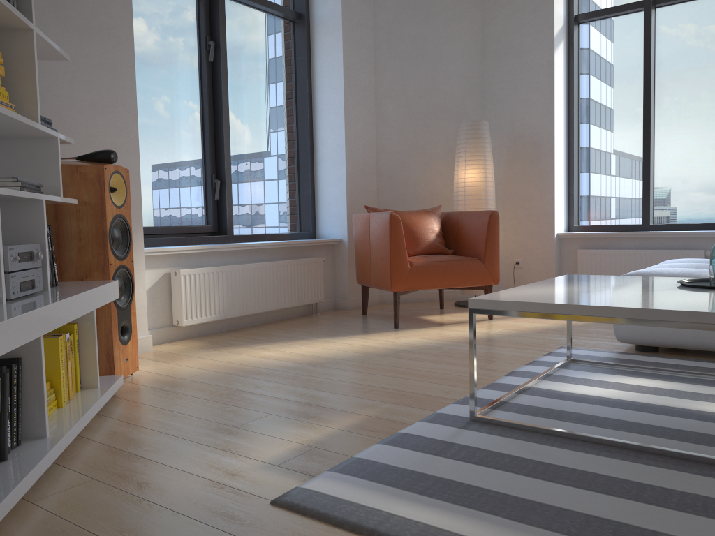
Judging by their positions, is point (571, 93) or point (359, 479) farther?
point (571, 93)

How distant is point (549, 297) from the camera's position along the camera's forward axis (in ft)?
7.00

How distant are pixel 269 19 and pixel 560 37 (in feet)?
8.08

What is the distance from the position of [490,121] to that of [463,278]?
1.90 m

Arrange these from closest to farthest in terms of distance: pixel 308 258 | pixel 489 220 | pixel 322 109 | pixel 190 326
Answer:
pixel 190 326
pixel 489 220
pixel 308 258
pixel 322 109

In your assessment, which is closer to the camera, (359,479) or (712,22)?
(359,479)

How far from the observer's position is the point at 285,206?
523 centimetres

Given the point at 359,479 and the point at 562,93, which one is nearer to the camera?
the point at 359,479

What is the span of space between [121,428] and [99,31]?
7.32ft

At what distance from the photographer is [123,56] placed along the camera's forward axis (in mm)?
3461

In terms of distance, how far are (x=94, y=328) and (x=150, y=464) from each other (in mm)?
823

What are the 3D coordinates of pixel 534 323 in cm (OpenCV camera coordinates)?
(123, 39, 430)

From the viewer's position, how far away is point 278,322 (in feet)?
15.2

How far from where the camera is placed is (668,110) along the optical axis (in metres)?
5.12

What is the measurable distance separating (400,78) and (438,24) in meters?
0.59

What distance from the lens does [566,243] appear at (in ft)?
17.7

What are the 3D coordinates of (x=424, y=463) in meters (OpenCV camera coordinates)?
(0.19, 0.57, 1.80)

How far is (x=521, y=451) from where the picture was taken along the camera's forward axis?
6.17ft

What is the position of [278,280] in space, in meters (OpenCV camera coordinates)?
(-0.58, 0.10, 4.57)

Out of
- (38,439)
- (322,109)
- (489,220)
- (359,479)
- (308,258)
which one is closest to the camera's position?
(359,479)

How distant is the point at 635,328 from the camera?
3217 millimetres

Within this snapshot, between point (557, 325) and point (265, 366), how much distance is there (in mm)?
2095

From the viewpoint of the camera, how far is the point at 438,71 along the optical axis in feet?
18.1
